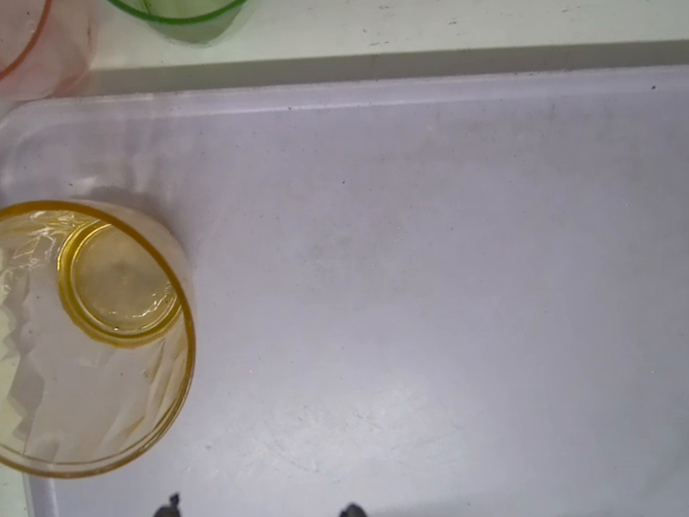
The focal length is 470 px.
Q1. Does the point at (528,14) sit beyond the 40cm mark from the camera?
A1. nope

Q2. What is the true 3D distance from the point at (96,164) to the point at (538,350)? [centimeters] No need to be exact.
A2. 24cm

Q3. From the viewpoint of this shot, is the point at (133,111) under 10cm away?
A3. nope

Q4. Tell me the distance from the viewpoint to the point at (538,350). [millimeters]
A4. 271mm

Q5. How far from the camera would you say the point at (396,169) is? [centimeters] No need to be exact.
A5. 24cm

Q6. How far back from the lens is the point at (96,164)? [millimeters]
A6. 204mm

